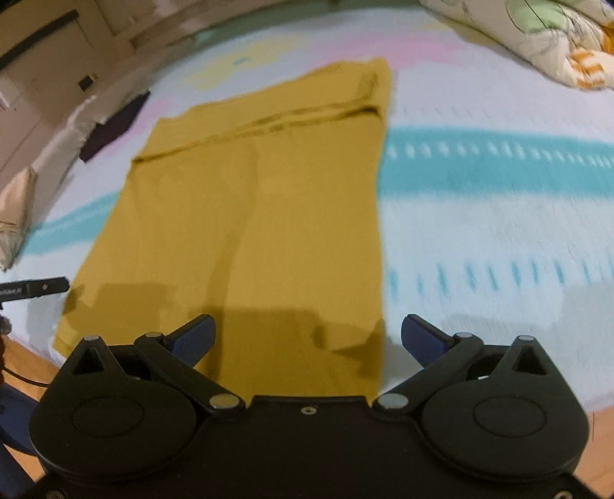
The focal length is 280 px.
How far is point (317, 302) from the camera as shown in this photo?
0.205 meters

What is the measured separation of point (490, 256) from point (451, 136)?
0.144m

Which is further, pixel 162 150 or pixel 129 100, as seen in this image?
pixel 129 100

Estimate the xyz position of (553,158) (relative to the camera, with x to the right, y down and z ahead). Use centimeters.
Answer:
(25.2, -9.9, 21.3)

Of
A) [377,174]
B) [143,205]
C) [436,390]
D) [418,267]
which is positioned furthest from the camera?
[143,205]

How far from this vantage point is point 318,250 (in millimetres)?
229

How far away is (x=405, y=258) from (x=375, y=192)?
0.230ft

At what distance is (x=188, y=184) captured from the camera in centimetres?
33.2

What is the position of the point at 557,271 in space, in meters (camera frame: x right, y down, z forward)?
(0.188, 0.014, 0.163)

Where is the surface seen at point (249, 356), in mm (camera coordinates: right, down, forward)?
(-46, 74, 195)

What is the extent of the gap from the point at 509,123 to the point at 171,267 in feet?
1.316

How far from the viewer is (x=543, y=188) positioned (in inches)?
7.91

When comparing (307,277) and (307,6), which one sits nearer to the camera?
(307,277)

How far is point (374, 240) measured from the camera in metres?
0.220

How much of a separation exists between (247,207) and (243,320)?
0.117 meters

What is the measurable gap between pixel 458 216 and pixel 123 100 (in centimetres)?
105.0

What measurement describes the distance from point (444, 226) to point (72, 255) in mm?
501

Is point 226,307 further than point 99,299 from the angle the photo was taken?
No

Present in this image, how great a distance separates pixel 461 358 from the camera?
0.244 feet

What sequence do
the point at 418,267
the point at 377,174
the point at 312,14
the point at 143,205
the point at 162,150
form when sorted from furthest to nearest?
1. the point at 312,14
2. the point at 162,150
3. the point at 143,205
4. the point at 377,174
5. the point at 418,267

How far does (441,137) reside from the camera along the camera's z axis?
0.262 m

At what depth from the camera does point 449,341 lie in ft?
0.300

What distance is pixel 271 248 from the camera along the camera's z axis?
0.792ft
